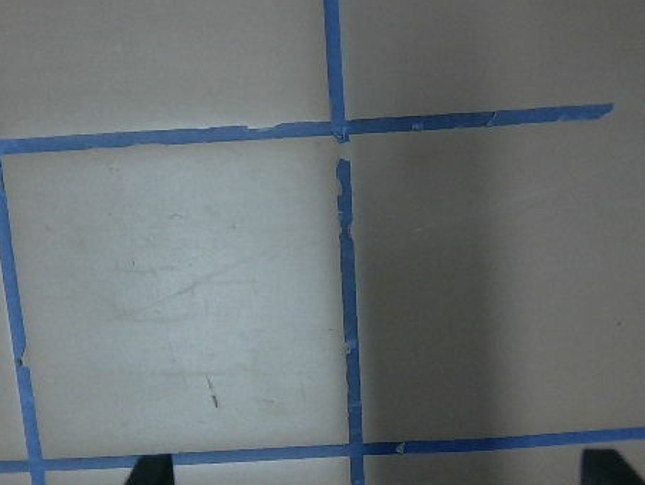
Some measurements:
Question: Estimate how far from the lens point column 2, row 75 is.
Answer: 446 millimetres

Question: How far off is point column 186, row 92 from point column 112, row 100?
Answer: 51 millimetres

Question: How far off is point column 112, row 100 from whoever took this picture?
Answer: 450 millimetres

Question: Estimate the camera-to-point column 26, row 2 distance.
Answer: 436 millimetres

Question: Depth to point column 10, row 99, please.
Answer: 450 millimetres

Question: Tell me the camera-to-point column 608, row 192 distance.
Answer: 463 millimetres

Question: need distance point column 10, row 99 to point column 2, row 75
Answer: 17 millimetres

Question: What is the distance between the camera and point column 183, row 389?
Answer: 493 millimetres

